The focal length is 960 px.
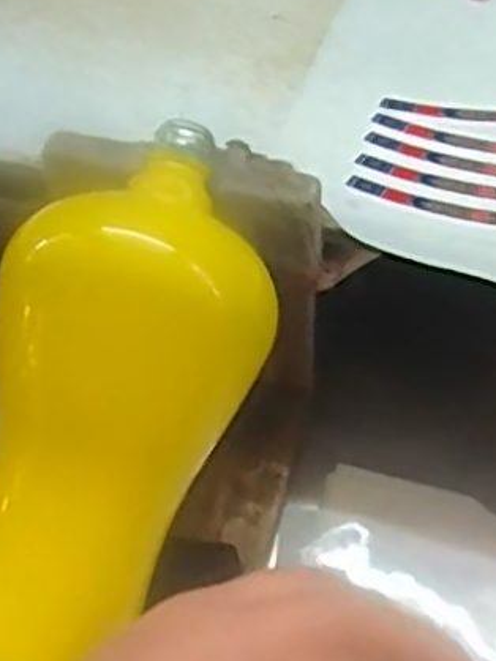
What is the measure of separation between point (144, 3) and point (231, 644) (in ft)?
1.254

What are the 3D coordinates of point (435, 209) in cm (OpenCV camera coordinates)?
(8.0, -5.3, 41.9)

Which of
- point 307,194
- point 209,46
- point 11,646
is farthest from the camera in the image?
point 209,46

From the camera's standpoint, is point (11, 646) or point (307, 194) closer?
point (11, 646)

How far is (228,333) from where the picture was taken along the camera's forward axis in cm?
36.2

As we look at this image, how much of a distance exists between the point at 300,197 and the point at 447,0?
20.8cm

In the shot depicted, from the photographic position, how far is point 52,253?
1.151 ft

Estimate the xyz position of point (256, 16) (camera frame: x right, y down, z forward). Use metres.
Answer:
(0.005, -0.171, 0.513)

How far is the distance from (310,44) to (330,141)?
77 mm

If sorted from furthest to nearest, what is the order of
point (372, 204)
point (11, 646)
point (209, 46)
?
point (209, 46), point (372, 204), point (11, 646)

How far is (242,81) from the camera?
478 millimetres

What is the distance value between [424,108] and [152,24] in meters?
0.158

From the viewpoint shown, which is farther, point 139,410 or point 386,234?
point 386,234

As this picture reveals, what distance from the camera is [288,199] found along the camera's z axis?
374 mm

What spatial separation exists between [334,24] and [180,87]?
0.315 ft

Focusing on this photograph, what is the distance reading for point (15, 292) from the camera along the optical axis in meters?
0.351

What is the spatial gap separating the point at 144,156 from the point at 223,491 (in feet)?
0.533

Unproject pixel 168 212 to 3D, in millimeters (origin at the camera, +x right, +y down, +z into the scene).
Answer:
(-30, -45, 365)

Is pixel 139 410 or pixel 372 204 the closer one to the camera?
pixel 139 410

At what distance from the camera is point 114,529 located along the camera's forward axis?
345 mm

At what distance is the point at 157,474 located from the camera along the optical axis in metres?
0.352

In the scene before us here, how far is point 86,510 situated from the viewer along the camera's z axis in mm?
339

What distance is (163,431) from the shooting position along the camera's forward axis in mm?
352
